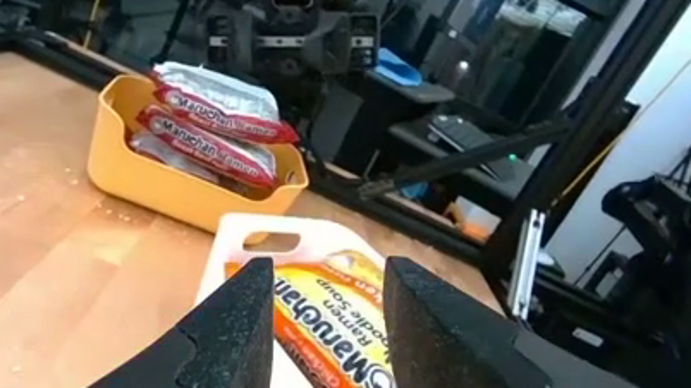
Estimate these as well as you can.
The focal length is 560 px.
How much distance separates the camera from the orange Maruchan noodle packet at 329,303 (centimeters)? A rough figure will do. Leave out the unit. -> 34
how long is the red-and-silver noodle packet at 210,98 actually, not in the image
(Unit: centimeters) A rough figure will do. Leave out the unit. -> 13
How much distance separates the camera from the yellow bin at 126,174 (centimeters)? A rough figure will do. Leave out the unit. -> 49
